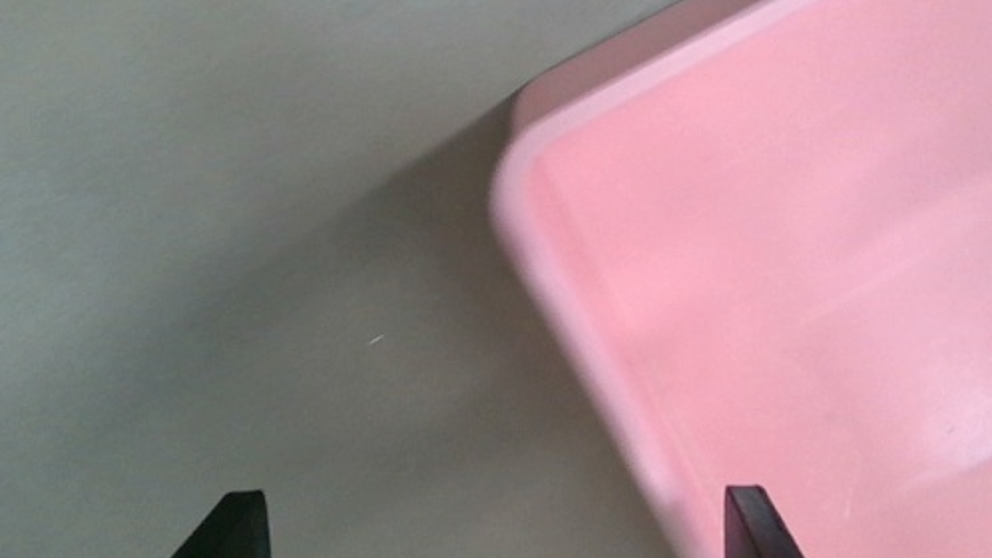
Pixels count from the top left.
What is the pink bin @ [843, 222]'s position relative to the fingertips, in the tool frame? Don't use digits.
Right ten centimetres, up five centimetres, forward eight centimetres.
